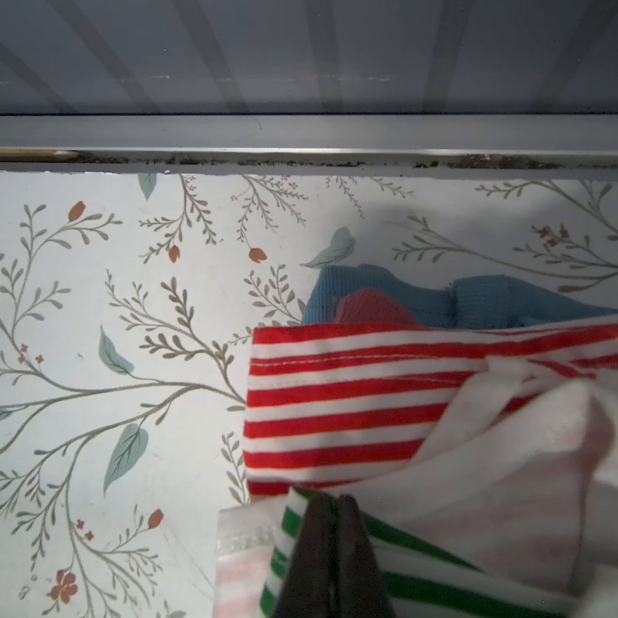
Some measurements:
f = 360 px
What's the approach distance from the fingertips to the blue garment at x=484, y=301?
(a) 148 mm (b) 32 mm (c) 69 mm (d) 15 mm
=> c
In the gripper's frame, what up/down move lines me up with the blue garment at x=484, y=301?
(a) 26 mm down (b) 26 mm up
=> b
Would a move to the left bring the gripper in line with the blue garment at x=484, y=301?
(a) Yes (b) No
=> b
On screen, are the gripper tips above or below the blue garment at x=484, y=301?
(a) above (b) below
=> b
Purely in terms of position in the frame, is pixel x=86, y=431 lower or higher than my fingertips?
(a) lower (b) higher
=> b
